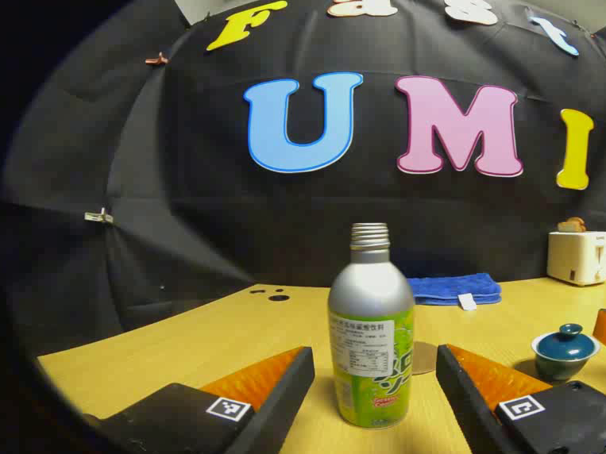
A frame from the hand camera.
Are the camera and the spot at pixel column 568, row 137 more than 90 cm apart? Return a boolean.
False
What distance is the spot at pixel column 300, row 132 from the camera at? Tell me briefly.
Roughly 58.8 cm.
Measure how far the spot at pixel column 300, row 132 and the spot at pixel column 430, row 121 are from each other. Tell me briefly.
approx 31.6 cm
